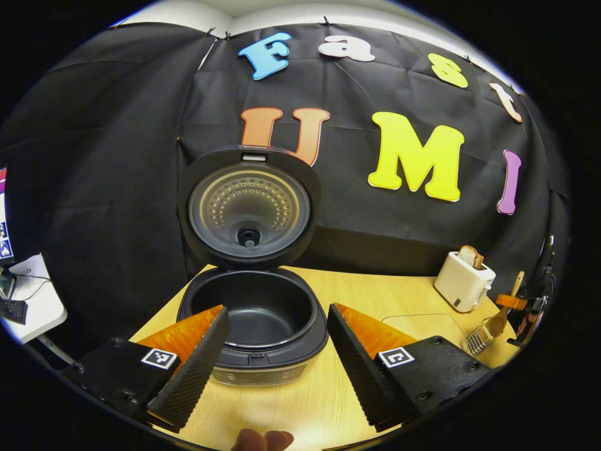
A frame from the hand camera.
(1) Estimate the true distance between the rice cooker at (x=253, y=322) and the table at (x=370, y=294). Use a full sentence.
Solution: The actual distance between the rice cooker at (x=253, y=322) and the table at (x=370, y=294) is close to 377 mm.
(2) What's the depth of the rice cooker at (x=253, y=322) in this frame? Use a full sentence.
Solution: The rice cooker at (x=253, y=322) lies at roughly 339 mm from the camera.
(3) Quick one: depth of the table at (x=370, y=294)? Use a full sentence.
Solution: Measured from the camera, the table at (x=370, y=294) is 552 mm away.
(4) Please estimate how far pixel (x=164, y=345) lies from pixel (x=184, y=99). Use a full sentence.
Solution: Pixel (x=164, y=345) and pixel (x=184, y=99) are 948 mm apart.
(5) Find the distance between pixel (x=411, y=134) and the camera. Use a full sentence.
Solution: From the viewpoint of this photo, pixel (x=411, y=134) is 497 mm away.
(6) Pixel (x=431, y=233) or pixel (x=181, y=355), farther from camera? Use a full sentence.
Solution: Comparing pixel (x=431, y=233) with pixel (x=181, y=355), the object at greater depth is pixel (x=431, y=233).
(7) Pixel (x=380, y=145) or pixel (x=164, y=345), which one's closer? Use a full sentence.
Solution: Of pixel (x=164, y=345) and pixel (x=380, y=145), the lower depth value goes to pixel (x=164, y=345).
